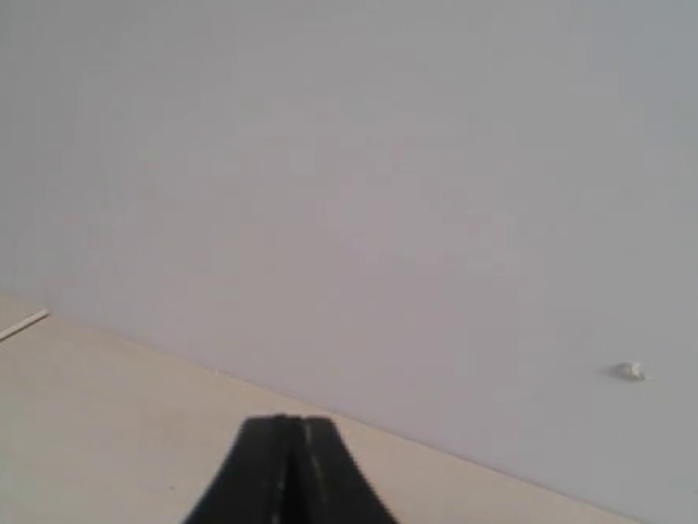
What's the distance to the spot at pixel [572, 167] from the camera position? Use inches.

about 22.6 inches

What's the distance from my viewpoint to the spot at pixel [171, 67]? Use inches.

about 23.7 inches

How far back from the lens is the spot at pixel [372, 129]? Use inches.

about 23.2 inches

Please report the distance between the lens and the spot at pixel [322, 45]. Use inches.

about 22.7 inches

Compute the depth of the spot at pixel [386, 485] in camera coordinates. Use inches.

about 23.4 inches

